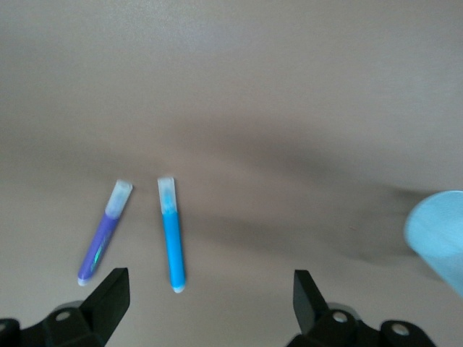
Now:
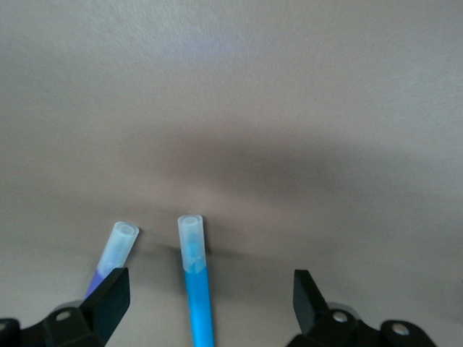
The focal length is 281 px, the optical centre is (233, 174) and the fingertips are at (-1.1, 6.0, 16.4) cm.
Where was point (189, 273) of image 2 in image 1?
[165, 215]
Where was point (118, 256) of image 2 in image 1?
[118, 203]
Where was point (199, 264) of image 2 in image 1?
[171, 209]
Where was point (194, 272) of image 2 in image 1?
[168, 214]
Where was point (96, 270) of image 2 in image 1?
[104, 212]
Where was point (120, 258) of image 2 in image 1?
[120, 204]
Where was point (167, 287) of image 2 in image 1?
[153, 223]
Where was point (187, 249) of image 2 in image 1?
[163, 200]
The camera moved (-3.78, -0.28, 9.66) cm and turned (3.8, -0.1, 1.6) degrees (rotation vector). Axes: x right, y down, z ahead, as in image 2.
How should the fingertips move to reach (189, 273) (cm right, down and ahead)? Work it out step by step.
Same point in image 1: (165, 215)
Lens distortion: small
With the camera's turn undone = (165, 215) rotated by (-3.8, 0.1, -1.6) degrees = (166, 236)
Parallax in y = 236 − 273 = -37 px
Pixels from centre = 236 − 174 = 62 px
Depth = (focal length × move down − pixels from centre × move ahead) ÷ parallax = (281 × (-0.28) − 62 × 9.66) ÷ (-37) = (-78.68 − 598.92) ÷ (-37) = -677.6 ÷ (-37) = 18.3 cm
Right of the camera = (x − centre x) × depth ÷ focal length = (189 − 233) × 18.3 ÷ 281 = -2.9 cm
Down from the camera = (y − centre y) × depth ÷ focal length = (273 − 174) × 18.3 ÷ 281 = 6.4 cm
Offset = (right, down, depth) − fingertips = (-2.9, 6.4, 18.3) − (-1.1, 6.0, 16.4) = (-1.8, 0.4, 1.9) cm
Between the fingers? no
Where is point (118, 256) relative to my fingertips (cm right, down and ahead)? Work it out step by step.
Same point in image 1: (118, 203)
Lens distortion: small
With the camera's turn undone = (118, 203) rotated by (-3.8, 0.1, -1.6) degrees = (119, 225)
Parallax in y = 225 − 256 = -31 px
Pixels from centre = 225 − 174 = 51 px
Depth = (focal length × move down − pixels from centre × move ahead) ÷ parallax = (281 × (-0.28) − 51 × 9.66) ÷ (-31) = (-78.68 − 492.66) ÷ (-31) = -571.34 ÷ (-31) = 18.4 cm
Right of the camera = (x − centre x) × depth ÷ focal length = (118 − 233) × 18.4 ÷ 281 = -7.5 cm
Down from the camera = (y − centre y) × depth ÷ focal length = (256 − 174) × 18.4 ÷ 281 = 5.4 cm
Offset = (right, down, depth) − fingertips = (-7.5, 5.4, 18.4) − (-1.1, 6.0, 16.4) = (-6.4, -0.6, 2.0) cm
Between the fingers? no
